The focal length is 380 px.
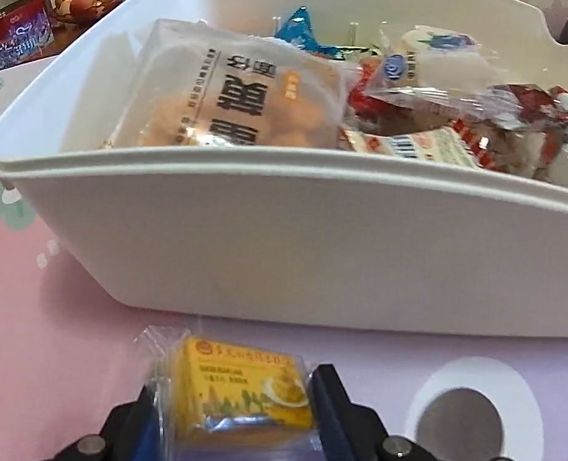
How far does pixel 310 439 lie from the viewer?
11.0 centimetres

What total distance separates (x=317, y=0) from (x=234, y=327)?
0.797 ft

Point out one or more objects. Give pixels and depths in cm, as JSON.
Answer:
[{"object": "white bin", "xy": [303, 245], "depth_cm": 9.4}]

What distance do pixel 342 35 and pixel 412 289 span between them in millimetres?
235

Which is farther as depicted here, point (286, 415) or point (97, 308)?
point (97, 308)

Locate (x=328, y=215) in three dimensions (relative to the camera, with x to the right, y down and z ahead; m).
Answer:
(0.010, -0.003, 0.082)

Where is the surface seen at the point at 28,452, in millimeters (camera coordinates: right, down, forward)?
(-98, 85, 103)

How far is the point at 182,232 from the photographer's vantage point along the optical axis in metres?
0.093

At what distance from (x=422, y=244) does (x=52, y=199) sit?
0.306ft

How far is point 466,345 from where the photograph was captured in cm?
13.7

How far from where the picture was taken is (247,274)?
0.108 meters

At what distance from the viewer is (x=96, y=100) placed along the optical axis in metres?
0.134

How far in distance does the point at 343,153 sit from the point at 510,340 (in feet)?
0.413

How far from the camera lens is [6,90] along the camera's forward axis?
293 millimetres

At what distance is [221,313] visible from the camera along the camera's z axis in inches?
5.33

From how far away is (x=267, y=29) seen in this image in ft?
0.879

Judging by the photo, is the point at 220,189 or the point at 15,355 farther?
the point at 15,355

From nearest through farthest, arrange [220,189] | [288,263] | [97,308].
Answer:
1. [220,189]
2. [288,263]
3. [97,308]
